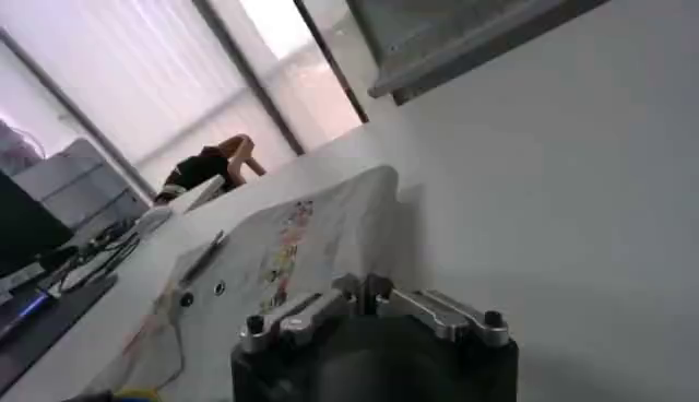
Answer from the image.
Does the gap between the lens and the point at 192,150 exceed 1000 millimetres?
yes
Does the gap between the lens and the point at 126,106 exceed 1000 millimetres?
yes
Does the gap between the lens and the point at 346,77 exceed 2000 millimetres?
no
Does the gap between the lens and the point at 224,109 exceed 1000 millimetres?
yes
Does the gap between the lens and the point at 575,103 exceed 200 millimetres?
yes
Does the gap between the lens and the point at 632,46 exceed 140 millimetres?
yes
